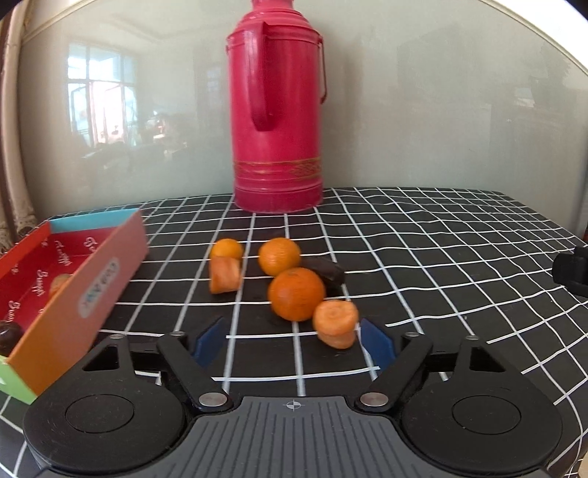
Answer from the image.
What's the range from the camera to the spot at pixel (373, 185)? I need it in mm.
It's about 538 millimetres away.
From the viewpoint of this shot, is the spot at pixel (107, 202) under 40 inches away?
Yes
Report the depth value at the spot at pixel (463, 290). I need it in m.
Roughly 0.221 metres from the viewpoint.
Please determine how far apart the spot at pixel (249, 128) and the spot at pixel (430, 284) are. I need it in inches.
My estimate is 11.8 inches.
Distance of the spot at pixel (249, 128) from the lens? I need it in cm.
The camera is 34.9 centimetres from the spot at pixel (249, 128).
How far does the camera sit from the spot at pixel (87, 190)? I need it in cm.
I'd say 48.5 centimetres.
